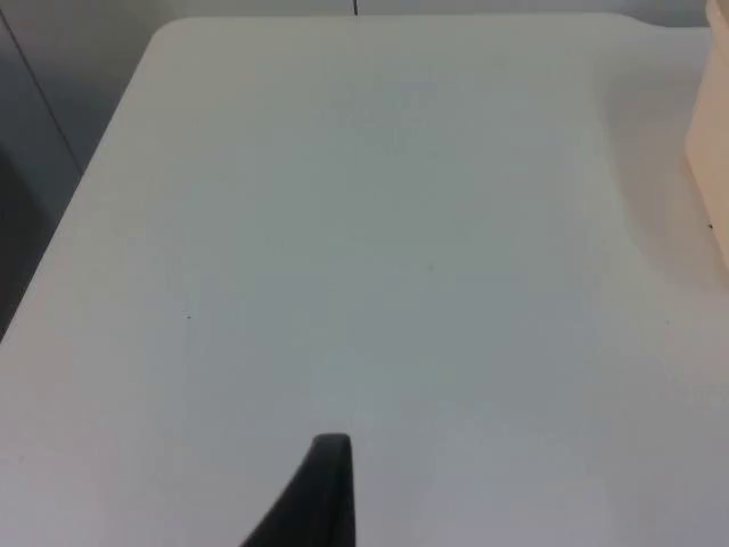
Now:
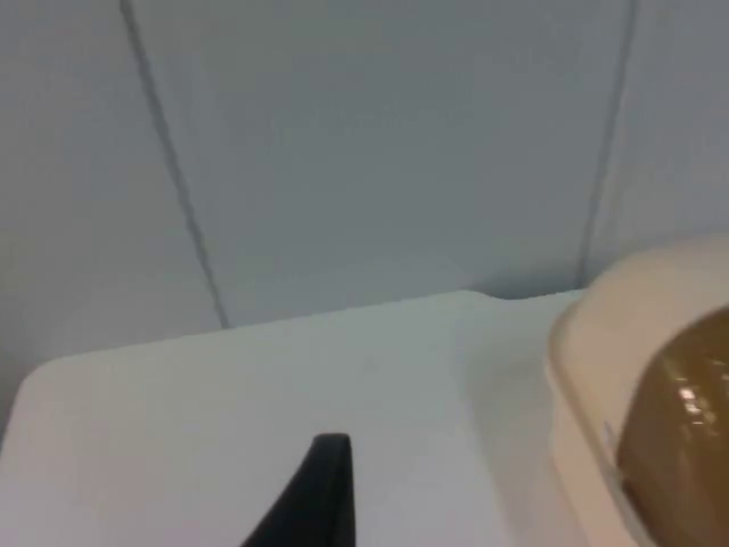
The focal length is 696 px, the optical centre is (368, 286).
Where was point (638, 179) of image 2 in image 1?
out of view
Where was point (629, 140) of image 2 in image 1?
out of view
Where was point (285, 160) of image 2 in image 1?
out of view
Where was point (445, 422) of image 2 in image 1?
[572, 114]
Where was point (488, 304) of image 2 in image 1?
[638, 30]
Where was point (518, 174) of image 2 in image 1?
out of view
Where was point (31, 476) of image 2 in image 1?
[159, 98]
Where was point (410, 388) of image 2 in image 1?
[540, 84]
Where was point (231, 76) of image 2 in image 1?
out of view
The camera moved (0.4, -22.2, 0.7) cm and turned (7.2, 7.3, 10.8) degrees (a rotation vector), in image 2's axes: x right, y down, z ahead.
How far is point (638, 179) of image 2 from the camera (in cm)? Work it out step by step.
Same point in image 1: out of view, so can't triangulate
Depth by eye: about 70.4 cm
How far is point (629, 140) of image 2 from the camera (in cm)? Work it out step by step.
Same point in image 1: out of view, so can't triangulate
Depth by eye: about 66.8 cm
